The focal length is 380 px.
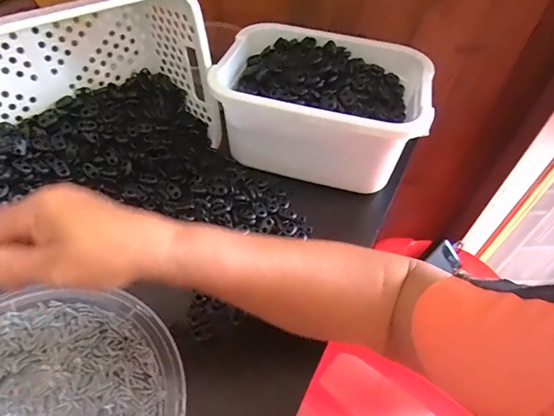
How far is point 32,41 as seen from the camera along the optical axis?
42.0 cm

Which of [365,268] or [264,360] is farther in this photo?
[264,360]

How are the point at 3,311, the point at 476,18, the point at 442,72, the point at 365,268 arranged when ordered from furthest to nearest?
the point at 442,72
the point at 476,18
the point at 3,311
the point at 365,268

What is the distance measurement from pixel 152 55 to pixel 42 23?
13.0 centimetres

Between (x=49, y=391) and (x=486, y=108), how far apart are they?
101.2cm

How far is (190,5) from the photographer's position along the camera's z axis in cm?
40.4

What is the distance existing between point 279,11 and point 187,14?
14.35 inches

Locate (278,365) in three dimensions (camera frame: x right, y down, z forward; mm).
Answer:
(1, 211, 511)

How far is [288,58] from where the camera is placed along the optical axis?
1.663 feet

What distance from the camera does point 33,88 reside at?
0.441 metres

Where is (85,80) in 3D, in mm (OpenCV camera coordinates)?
(-238, -158, 473)

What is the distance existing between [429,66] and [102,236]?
0.433 metres

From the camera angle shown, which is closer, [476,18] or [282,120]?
[282,120]

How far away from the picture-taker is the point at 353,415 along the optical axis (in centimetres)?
84.2

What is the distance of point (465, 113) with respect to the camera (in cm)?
100.4

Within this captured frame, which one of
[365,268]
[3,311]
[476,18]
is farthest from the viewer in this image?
[476,18]

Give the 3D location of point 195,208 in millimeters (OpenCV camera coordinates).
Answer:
(-92, 1, 431)

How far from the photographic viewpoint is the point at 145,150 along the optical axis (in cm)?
46.8

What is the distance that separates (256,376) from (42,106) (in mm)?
431

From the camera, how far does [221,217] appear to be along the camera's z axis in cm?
43.4

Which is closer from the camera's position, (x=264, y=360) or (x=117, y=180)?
(x=117, y=180)

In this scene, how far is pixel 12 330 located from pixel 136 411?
5.46 inches

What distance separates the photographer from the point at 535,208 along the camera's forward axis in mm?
780
